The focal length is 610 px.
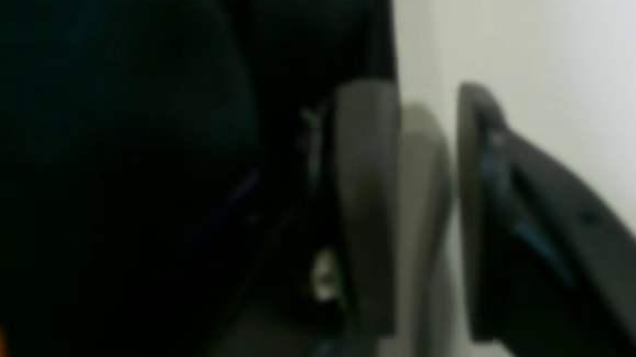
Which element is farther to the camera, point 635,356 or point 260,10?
point 260,10

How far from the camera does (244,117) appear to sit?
122 mm

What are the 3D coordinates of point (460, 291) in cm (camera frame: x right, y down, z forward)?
(2.8, 2.2, 11.5)

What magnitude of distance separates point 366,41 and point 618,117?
2.05 inches

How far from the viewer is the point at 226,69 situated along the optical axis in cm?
12.3

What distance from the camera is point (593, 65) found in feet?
0.370

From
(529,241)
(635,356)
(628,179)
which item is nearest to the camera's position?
(635,356)

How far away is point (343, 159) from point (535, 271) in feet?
0.116

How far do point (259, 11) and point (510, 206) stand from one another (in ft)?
0.216

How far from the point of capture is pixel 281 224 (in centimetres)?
8.6

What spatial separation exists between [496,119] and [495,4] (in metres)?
0.033

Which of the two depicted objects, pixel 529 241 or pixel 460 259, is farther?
pixel 460 259

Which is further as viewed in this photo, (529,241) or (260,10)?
(260,10)

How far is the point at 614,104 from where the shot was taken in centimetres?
11.2

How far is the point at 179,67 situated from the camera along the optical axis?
4.96 inches

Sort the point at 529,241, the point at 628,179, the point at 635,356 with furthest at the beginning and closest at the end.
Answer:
the point at 628,179 → the point at 529,241 → the point at 635,356

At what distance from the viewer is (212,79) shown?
124 mm

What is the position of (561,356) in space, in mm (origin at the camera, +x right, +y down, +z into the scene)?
(31, 23, 74)

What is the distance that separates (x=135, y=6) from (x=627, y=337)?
0.366ft

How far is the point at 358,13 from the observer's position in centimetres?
11.7

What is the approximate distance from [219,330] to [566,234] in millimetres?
43

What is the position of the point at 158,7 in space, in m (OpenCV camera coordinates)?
(-0.031, -0.034, 0.128)

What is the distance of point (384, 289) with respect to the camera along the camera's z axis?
0.334 ft
